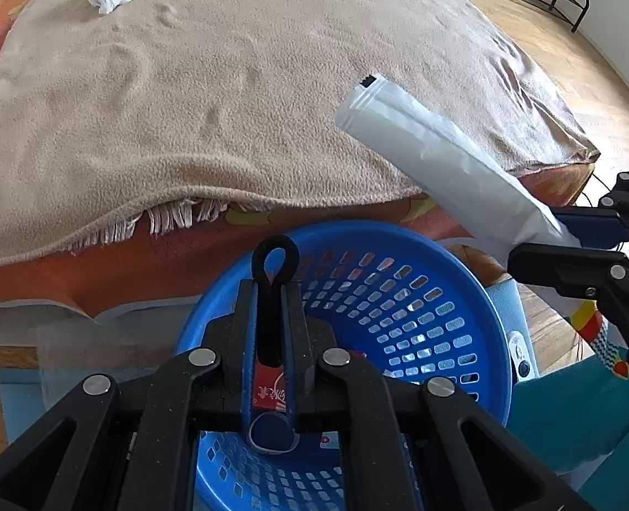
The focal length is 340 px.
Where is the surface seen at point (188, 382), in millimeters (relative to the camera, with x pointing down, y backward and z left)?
(30, -71, 28)

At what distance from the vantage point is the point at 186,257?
0.764 ft

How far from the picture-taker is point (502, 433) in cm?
5.6

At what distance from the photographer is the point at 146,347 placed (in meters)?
0.40

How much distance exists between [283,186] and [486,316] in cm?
18.8

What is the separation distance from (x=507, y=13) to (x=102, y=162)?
2022 mm

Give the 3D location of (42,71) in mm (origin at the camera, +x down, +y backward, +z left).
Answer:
(-137, -171, 210)

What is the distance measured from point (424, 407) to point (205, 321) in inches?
6.13

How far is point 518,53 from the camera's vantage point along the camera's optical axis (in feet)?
1.16

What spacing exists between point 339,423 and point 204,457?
165 mm

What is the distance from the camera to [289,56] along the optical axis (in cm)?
22.3

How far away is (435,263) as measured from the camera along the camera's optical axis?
10.08 inches

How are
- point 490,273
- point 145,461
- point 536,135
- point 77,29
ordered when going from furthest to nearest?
point 490,273, point 536,135, point 77,29, point 145,461

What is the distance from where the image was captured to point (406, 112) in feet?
0.36

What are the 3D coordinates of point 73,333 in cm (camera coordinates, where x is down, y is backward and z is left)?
(12.0, -36.7, 31.7)

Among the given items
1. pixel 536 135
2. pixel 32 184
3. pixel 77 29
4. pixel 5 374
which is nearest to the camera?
pixel 32 184

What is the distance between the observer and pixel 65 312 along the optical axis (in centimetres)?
36.9

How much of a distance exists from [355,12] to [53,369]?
57.7 centimetres

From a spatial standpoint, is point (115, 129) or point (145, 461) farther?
point (115, 129)

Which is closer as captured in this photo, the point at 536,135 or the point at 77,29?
the point at 77,29

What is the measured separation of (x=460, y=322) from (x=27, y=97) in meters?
0.39

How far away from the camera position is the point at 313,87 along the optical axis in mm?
218

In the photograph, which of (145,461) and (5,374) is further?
(5,374)
